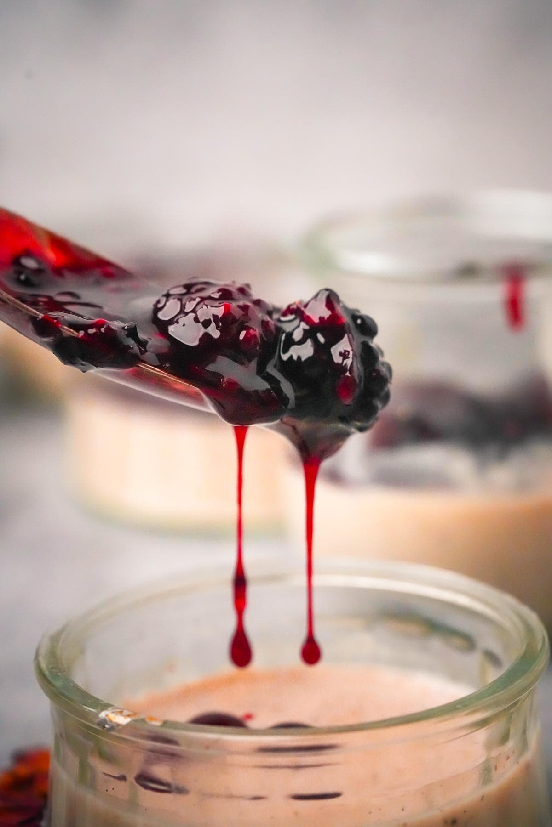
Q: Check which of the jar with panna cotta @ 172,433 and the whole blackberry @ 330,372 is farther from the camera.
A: the jar with panna cotta
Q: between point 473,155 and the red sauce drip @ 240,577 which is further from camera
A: point 473,155
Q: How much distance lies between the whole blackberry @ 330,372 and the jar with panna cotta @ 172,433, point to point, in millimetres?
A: 168 mm
